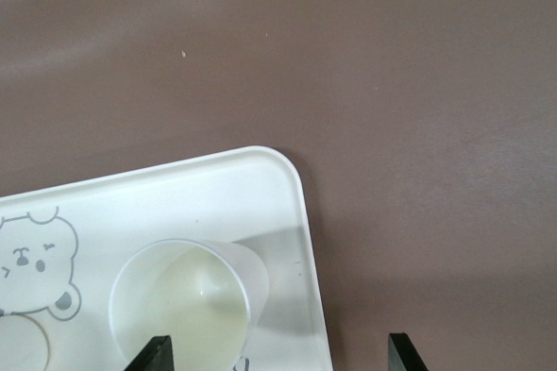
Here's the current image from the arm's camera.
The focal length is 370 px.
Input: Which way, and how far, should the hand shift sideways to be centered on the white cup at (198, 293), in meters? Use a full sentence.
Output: I need to move sideways to line up with the white cup at (198, 293), and the move is 0.066 m to the left.
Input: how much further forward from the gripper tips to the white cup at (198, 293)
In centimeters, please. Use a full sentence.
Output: The white cup at (198, 293) lies ahead of the gripper tips, along the gripper axis, by 10.5 cm.
